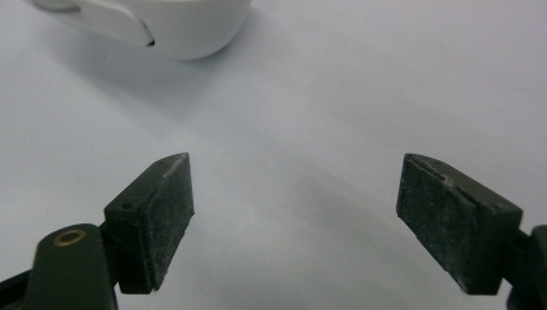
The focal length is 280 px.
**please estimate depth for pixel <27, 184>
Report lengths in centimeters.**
15.7 centimeters.

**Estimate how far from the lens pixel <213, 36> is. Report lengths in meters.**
0.143 meters.

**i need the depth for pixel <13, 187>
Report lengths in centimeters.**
15.7 centimeters.

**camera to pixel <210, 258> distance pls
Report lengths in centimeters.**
13.5 centimeters.

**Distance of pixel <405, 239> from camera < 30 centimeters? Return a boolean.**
True

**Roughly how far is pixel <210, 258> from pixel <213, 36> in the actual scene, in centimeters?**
11.1 centimeters.

